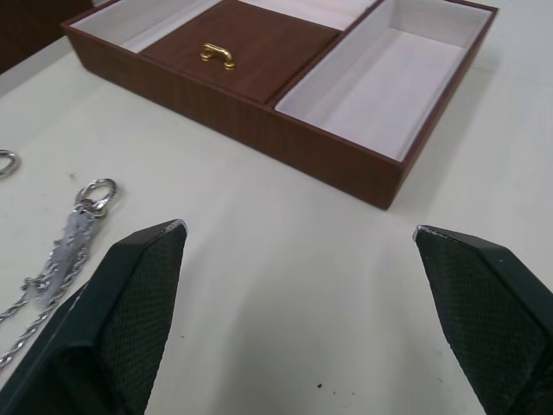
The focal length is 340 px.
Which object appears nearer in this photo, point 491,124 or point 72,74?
point 491,124

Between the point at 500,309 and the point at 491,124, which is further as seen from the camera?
the point at 491,124

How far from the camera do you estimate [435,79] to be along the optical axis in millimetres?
210

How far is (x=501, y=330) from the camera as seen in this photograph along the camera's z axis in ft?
0.215

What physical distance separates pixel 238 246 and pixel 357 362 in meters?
0.064

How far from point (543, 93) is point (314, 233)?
17.6cm

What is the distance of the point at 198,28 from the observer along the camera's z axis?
0.193m

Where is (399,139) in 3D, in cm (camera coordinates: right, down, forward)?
(6.7, -3.6, 17.9)

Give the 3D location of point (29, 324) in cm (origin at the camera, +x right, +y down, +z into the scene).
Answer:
(-9.2, 4.4, 12.6)

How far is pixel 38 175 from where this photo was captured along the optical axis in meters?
0.170

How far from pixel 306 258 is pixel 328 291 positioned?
17mm

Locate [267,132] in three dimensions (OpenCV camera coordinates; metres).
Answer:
(-0.004, -0.035, 0.160)

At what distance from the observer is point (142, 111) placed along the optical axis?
0.198 metres

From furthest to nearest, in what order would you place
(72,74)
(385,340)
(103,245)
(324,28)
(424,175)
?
(72,74), (324,28), (424,175), (103,245), (385,340)

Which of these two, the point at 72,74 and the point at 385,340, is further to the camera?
the point at 72,74

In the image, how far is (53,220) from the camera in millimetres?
153

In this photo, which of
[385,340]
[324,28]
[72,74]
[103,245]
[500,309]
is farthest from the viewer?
[72,74]

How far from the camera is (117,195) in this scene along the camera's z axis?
0.527 feet

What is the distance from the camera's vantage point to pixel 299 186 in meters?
0.163

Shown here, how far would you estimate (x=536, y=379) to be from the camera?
0.192ft

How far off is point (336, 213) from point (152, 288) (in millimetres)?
97
